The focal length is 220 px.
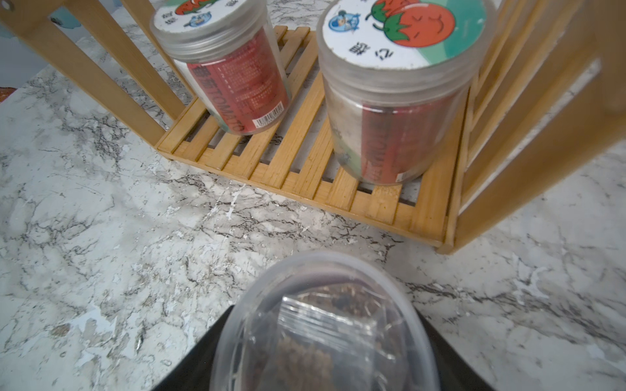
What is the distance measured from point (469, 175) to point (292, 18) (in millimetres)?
334

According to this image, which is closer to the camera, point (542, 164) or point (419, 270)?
point (542, 164)

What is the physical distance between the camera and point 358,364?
2.88 inches

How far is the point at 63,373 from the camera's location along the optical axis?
16.7cm

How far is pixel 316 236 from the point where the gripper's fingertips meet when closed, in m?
0.086

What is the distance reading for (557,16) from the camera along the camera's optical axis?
9.2 centimetres

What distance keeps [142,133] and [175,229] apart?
0.314 ft

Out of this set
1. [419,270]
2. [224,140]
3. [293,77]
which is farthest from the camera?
[293,77]

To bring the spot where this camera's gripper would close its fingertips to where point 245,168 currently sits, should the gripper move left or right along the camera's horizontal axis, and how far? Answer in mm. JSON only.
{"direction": "left", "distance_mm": 62}

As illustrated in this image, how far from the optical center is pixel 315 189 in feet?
0.575

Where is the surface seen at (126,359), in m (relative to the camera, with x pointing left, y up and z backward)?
(0.141, -0.115, -0.163)

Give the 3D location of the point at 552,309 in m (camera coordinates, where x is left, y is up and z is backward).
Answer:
(-0.146, -0.067, -0.134)

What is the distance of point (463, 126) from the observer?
7.06 inches

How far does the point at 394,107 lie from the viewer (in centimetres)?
10.2

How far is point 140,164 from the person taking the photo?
0.252 metres

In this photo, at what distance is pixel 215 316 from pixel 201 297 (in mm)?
19

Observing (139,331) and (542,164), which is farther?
(139,331)

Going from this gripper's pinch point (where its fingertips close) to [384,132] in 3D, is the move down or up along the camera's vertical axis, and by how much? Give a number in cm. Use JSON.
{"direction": "up", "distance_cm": 8.1}

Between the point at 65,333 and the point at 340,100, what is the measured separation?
0.274 m

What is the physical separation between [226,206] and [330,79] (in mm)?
148

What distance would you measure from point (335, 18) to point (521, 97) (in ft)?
0.317

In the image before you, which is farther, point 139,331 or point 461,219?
point 139,331

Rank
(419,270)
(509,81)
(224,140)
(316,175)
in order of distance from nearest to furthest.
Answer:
(509,81) → (419,270) → (316,175) → (224,140)

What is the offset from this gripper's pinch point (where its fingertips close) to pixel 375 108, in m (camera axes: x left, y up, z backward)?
(-0.029, 0.089, -0.010)

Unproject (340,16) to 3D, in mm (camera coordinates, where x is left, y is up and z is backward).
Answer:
(-14, 88, -116)

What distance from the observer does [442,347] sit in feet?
0.228

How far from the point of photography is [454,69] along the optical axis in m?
0.091
